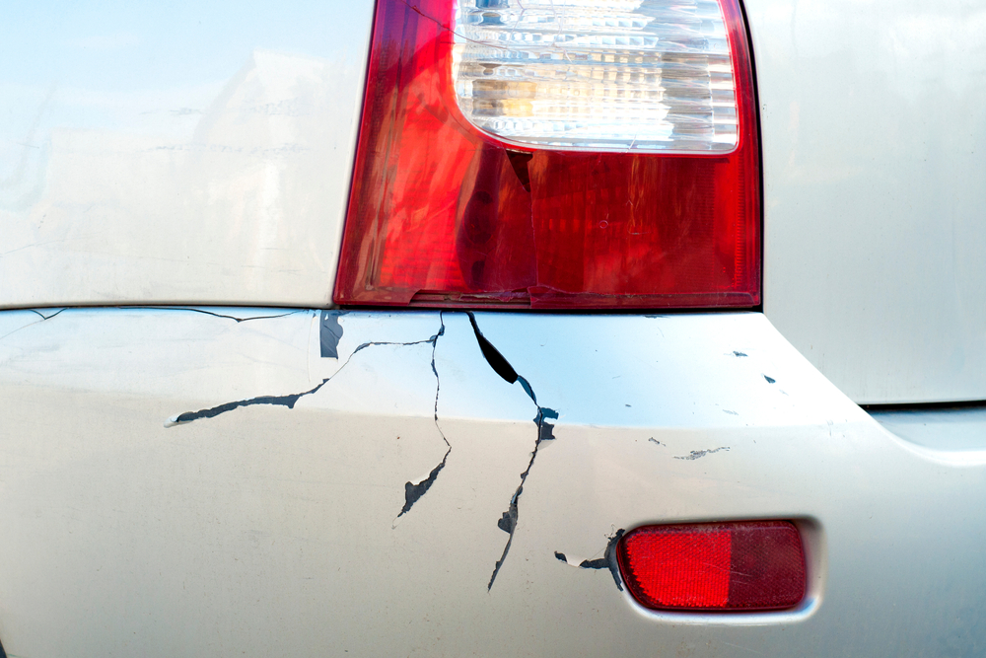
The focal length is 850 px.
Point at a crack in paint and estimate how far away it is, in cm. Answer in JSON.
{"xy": [541, 437], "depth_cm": 47.1}
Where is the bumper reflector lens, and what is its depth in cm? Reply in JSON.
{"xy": [715, 566], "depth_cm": 48.8}
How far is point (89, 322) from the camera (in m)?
0.521
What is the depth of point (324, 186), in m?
0.506
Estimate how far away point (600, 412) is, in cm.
47.3
